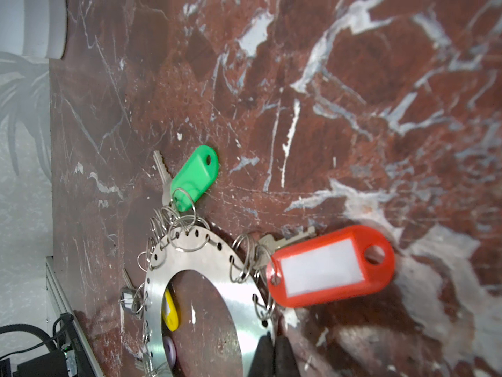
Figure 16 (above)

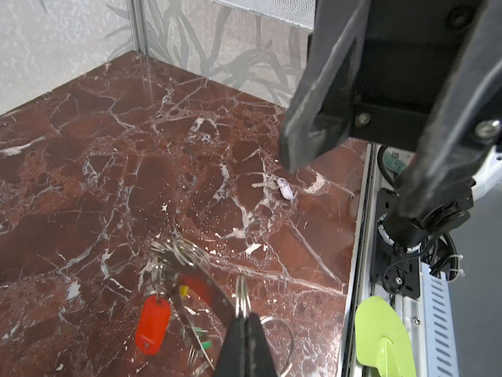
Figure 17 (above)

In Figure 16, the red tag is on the right.
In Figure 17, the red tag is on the left.
